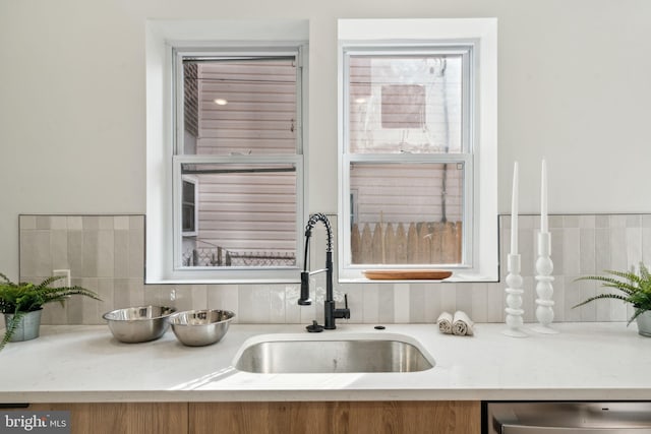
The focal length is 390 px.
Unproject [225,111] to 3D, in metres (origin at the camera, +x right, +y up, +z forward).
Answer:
(-0.54, 0.57, 2.09)

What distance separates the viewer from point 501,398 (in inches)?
43.2

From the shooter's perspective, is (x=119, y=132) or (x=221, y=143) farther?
(x=221, y=143)

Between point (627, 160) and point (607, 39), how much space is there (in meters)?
0.56

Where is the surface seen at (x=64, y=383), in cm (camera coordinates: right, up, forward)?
(-76, -48, 113)

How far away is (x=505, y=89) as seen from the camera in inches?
70.1

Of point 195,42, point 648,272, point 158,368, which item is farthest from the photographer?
point 195,42

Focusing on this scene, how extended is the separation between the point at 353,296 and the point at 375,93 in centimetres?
108

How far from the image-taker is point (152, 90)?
72.8 inches

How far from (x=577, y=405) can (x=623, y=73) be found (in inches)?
59.4

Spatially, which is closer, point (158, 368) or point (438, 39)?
point (158, 368)

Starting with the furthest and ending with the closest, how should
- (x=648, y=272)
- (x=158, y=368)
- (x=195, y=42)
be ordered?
(x=195, y=42)
(x=648, y=272)
(x=158, y=368)

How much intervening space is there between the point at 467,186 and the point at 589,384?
1.12 metres

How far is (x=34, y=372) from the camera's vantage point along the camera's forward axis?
1215mm

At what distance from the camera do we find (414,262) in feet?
6.71

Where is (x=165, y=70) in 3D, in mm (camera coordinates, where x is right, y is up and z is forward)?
(-824, 753, 2006)

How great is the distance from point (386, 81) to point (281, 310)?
51.1 inches

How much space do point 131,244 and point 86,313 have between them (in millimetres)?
368

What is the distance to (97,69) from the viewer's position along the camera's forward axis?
5.79 feet

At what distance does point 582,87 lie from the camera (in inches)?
69.9

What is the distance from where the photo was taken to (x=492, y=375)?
1.17 meters

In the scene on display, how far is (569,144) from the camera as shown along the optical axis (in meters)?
1.78
